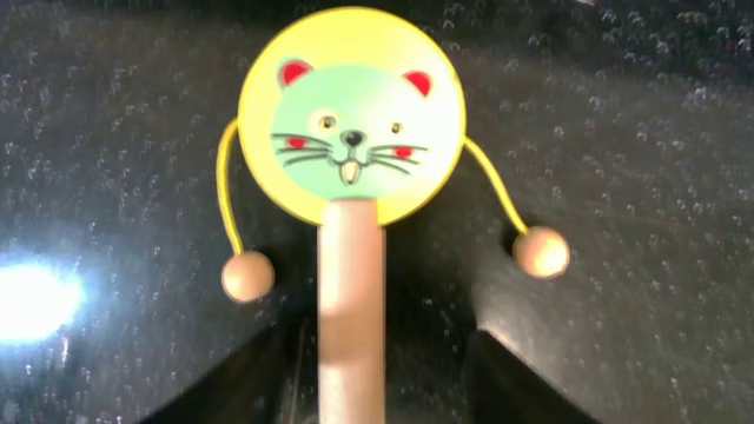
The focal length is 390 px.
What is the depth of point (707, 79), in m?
0.09
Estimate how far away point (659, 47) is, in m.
0.09
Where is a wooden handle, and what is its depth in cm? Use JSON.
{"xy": [351, 307], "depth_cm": 7.5}
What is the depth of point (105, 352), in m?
0.09
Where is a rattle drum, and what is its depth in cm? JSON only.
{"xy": [351, 112], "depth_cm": 7.2}
